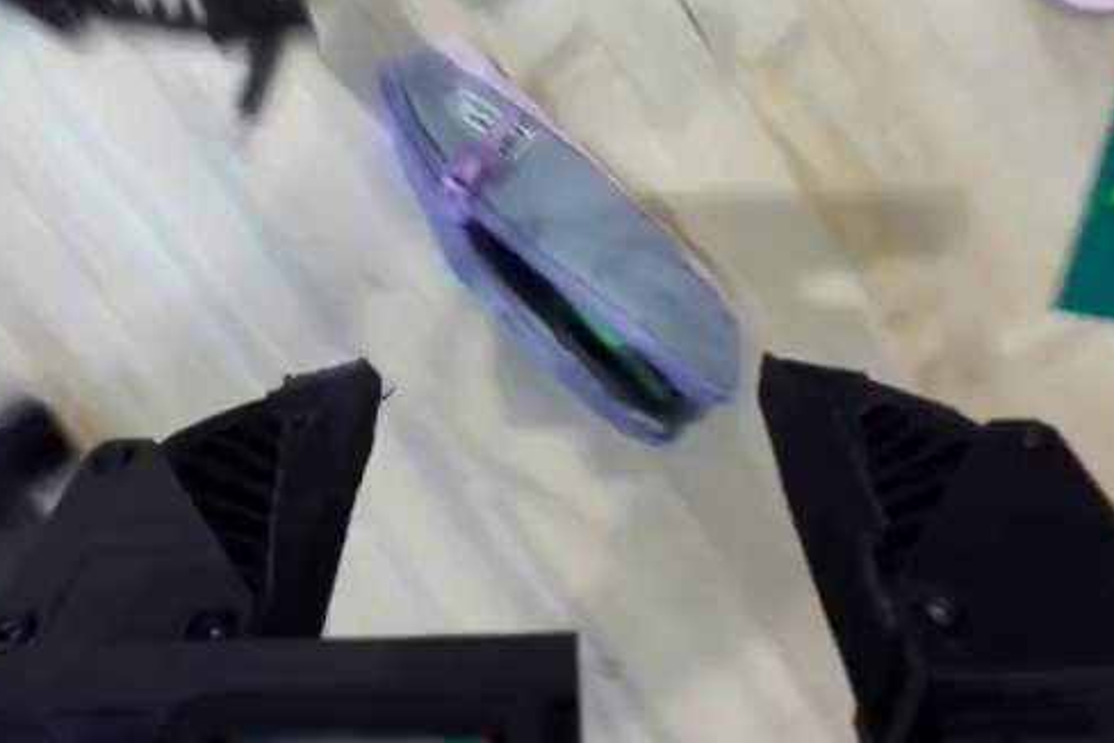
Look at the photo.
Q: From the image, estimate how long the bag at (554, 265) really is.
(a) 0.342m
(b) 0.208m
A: b
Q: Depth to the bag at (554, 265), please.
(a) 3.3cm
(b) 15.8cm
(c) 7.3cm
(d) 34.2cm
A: d
